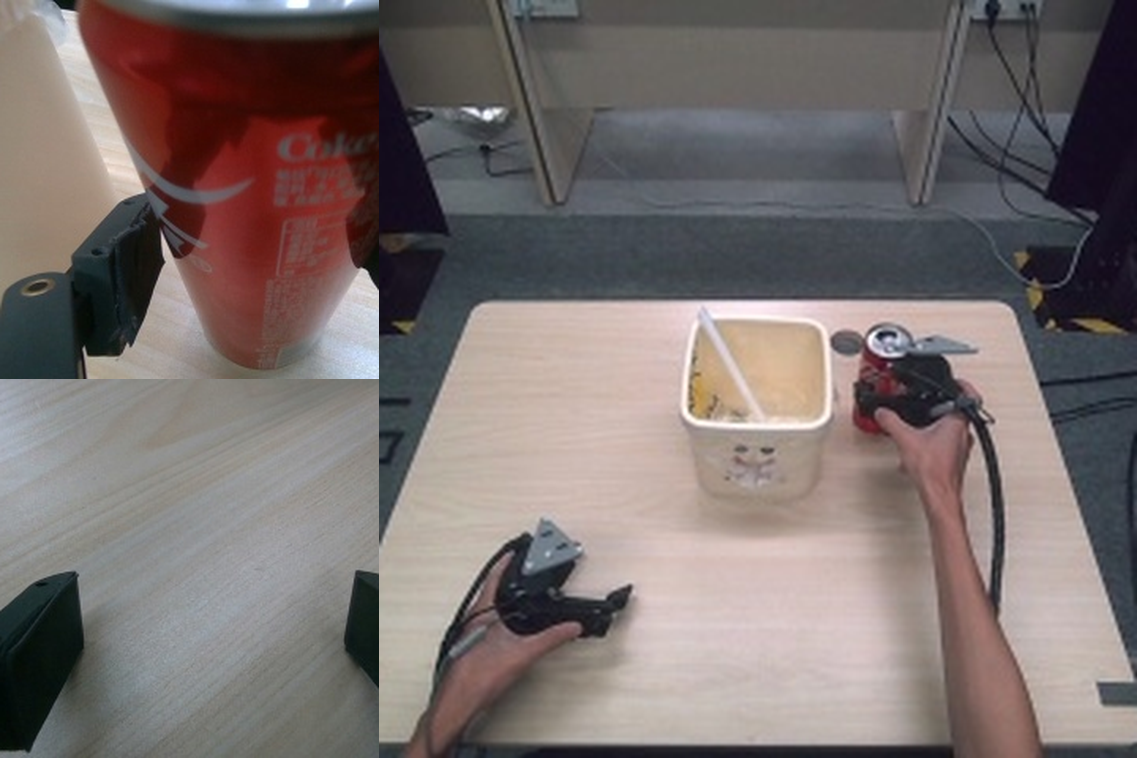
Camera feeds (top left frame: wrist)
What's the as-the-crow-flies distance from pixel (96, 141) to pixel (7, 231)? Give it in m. 0.142 metres.
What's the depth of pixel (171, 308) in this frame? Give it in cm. 16.3 centimetres.
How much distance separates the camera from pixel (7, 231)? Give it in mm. 106 millimetres.
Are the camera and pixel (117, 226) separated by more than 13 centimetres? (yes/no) No.
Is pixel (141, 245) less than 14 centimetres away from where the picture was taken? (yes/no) Yes.
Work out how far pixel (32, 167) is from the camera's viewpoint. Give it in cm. 10.9 centimetres.
